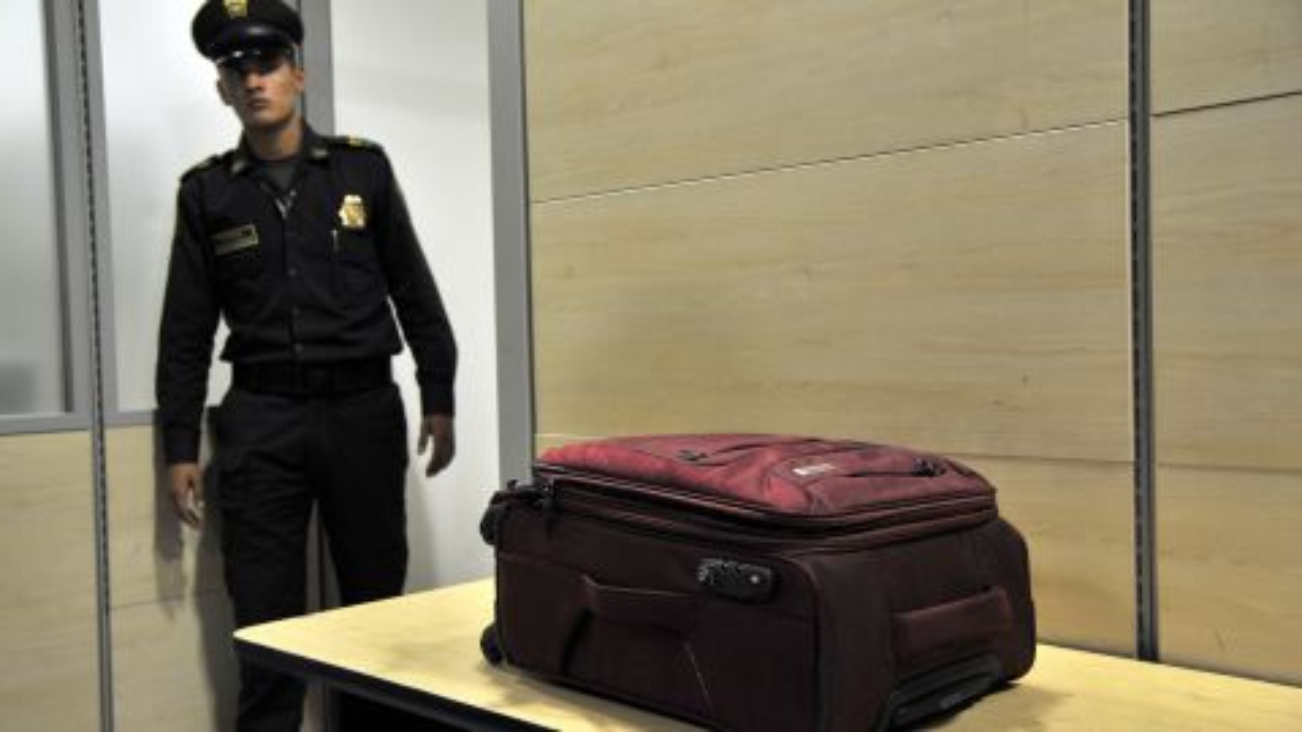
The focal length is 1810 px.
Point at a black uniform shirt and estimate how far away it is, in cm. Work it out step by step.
Pixel: (294, 277)
Edges: (164, 318), (416, 239)
Apparent size = √((416 - 164)² + (318 - 239)²) = 264 px
Actual size ≈ 48.0 cm
Depth = focal length · actual size / apparent size = 1810 · 48.0 / 264 = 329.1 cm
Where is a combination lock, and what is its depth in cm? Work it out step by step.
Pixel: (736, 578)
Edges: (698, 570), (774, 586)
Apparent size = √((774 - 698)² + (586 - 570)²) = 78 px
Actual size ≈ 7.3 cm
Depth = focal length · actual size / apparent size = 1810 · 7.3 / 78 = 169.4 cm
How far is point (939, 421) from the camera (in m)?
2.095
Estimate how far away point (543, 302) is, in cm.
251.4
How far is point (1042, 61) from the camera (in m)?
1.992
